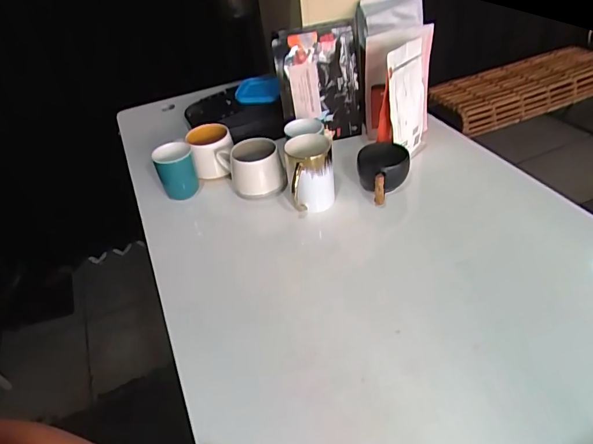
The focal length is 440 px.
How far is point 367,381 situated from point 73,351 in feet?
5.315

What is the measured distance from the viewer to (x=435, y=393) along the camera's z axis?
0.453 meters

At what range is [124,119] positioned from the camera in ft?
3.644

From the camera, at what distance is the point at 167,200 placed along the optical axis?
2.463 ft

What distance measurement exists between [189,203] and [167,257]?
0.103 metres

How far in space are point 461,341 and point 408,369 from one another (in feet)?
0.242

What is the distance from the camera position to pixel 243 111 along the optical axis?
879 mm

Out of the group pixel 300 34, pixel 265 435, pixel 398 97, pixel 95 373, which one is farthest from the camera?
pixel 95 373

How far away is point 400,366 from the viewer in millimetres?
478

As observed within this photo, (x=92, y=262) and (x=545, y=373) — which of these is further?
(x=92, y=262)

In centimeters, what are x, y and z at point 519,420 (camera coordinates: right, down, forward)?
(21.4, 19.0, 42.7)

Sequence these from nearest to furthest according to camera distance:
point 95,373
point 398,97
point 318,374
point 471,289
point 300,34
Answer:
point 318,374 → point 471,289 → point 398,97 → point 300,34 → point 95,373

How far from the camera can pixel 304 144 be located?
0.669 meters

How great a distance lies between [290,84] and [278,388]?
0.529 metres

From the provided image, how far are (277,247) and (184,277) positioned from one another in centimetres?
17.0

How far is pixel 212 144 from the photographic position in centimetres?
75.2

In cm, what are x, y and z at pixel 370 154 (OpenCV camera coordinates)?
(11.9, -10.9, 71.5)

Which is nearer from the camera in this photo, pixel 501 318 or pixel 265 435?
pixel 265 435

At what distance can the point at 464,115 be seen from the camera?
74.26 inches

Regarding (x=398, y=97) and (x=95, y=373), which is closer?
(x=398, y=97)

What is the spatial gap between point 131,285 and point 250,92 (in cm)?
124.6

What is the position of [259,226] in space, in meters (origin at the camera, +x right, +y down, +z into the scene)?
(-0.062, 0.007, 0.735)

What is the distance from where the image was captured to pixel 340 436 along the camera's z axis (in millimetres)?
423
